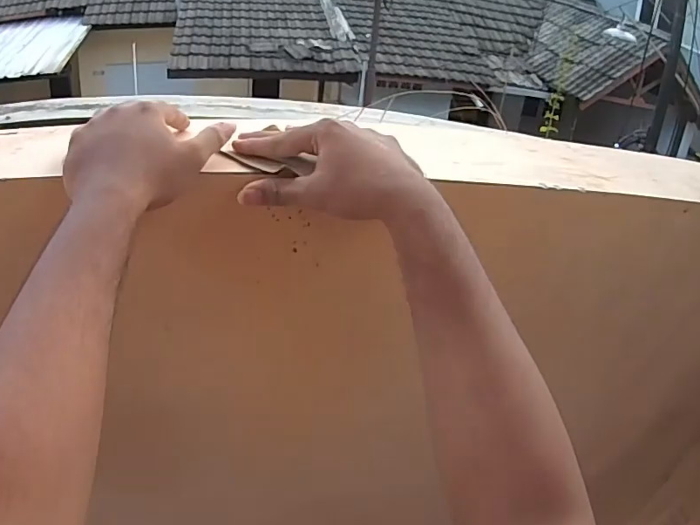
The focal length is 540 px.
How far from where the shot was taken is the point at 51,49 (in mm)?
8131

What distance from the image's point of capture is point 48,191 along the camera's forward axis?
0.41 m

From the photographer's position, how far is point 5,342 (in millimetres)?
249

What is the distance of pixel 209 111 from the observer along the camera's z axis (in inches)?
51.56

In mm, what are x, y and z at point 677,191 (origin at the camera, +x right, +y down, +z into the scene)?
(389, -83, 540)

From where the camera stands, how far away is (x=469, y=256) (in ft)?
1.19

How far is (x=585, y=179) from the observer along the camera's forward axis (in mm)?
515

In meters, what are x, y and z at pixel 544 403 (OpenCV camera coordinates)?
(0.128, 0.089, 0.323)

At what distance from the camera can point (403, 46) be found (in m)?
9.06

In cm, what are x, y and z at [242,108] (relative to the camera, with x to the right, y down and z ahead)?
(-26.8, -39.6, 131.4)

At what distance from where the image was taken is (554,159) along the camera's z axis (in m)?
0.55

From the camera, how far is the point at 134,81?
27.979 feet
